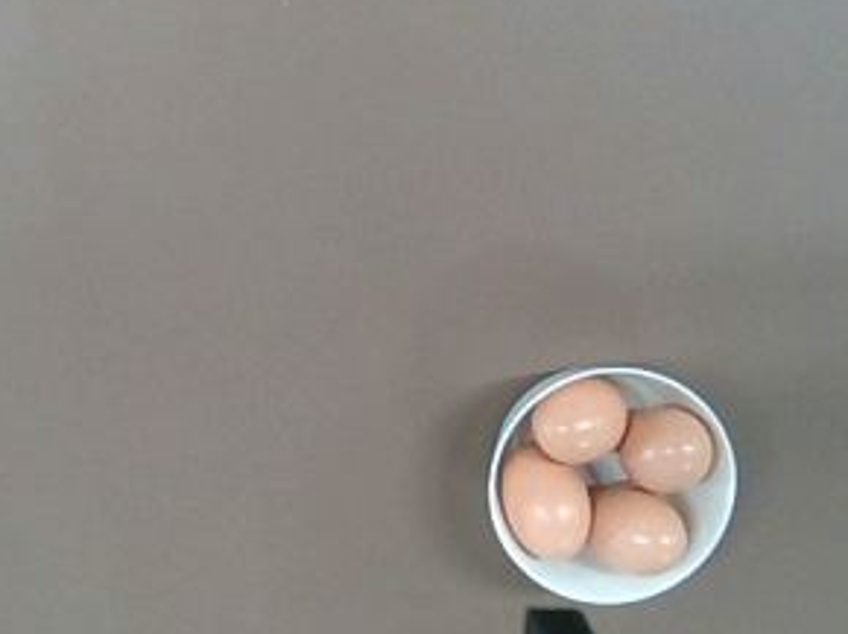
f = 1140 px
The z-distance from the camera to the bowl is 21.5 in.
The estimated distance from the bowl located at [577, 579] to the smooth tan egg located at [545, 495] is 1.8 in.
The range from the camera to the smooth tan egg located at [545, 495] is 21.3 in.
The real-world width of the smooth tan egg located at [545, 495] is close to 1.6 in.
